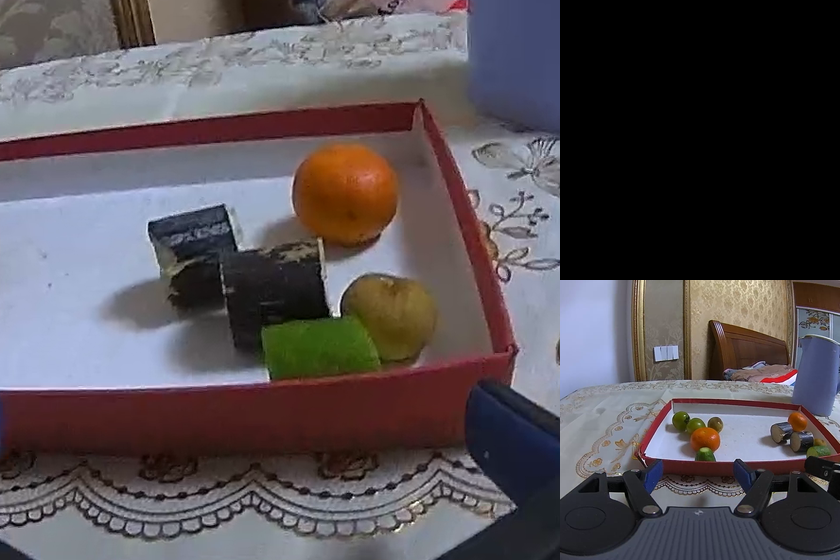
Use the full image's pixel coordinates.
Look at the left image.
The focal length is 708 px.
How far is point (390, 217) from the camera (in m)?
0.283
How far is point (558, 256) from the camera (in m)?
0.260
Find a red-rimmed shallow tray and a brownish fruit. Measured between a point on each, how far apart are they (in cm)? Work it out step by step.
Red-rimmed shallow tray: pixel (216, 418), depth ~ 18.5 cm
Brownish fruit: pixel (390, 316), depth ~ 21.0 cm
Offset in the image plane ~ 5.8 cm
Depth offset = 21.0 - 18.5 = 2.5 cm
Distance = sqrt(offset in the image plane**2 + depth offset**2) = sqrt(5.8**2 + 2.5**2) = 6.3 cm
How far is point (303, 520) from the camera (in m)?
0.175
